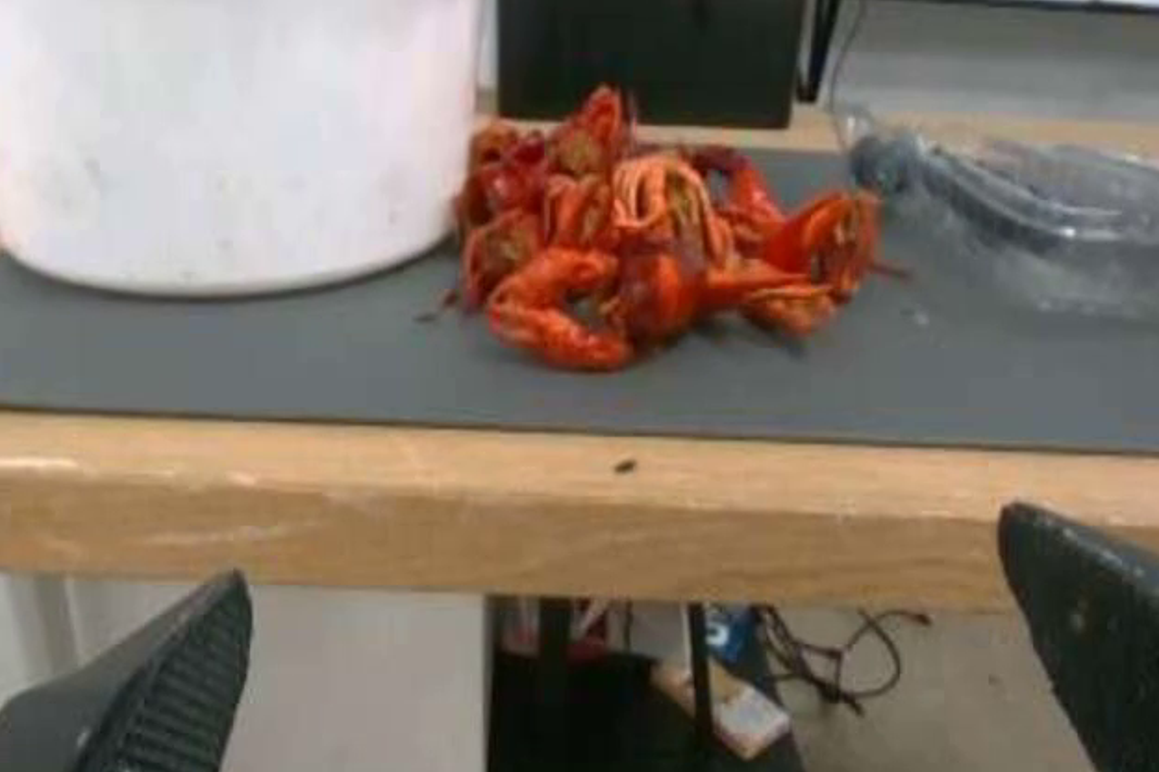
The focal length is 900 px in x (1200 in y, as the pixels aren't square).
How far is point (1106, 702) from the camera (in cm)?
9.7
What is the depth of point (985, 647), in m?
1.593
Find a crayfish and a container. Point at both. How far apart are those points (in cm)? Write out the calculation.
Crayfish: at (597, 243), depth: about 28.6 cm
Container: at (208, 108), depth: about 28.5 cm
Gap in the image plane: about 12.8 cm
Depth gap = 28.6 - 28.5 = 0.1 cm
Total distance = sqrt(gap in the image plane^2 + depth gap^2) = sqrt(12.8^2 + 0.1^2) = 12.8 cm
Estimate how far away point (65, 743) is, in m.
0.087
